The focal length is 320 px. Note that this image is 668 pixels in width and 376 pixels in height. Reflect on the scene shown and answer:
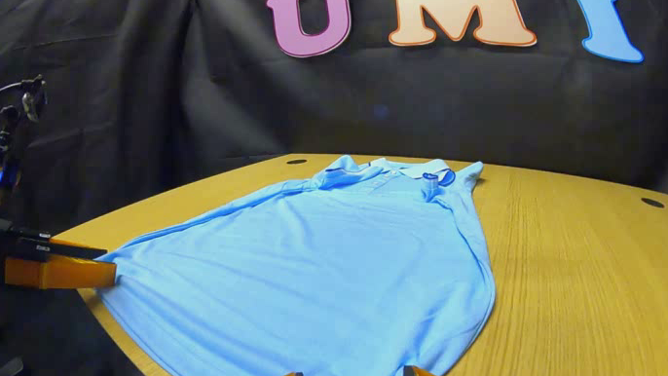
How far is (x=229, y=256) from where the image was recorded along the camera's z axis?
0.30 meters

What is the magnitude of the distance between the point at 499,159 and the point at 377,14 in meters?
0.54

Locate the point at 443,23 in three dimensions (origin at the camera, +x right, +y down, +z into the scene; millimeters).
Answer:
(257, -486, 648)

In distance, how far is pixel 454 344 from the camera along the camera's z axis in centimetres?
15.6

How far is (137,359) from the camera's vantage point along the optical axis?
15.4cm

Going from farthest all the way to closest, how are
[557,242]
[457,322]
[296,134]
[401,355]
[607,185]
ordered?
[296,134]
[607,185]
[557,242]
[457,322]
[401,355]

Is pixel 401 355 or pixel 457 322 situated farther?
pixel 457 322

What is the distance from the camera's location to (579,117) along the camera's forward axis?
542 mm

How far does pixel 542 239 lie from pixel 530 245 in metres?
0.03

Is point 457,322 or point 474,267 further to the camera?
point 474,267

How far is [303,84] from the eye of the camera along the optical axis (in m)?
0.88

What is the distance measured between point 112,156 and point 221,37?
1.891ft

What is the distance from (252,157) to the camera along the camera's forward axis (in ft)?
3.35

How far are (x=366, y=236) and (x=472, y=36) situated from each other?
0.65 metres

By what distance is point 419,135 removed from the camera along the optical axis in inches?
30.43

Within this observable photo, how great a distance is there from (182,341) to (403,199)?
355mm

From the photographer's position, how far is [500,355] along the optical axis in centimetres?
13.8

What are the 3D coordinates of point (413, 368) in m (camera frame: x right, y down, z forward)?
(0.038, 0.097, 0.122)

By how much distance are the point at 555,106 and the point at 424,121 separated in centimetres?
33.7

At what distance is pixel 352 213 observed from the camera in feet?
1.30

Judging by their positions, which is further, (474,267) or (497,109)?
(497,109)

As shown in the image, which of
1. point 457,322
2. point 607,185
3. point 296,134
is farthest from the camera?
point 296,134

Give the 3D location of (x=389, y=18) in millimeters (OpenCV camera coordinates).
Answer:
(134, -522, 701)
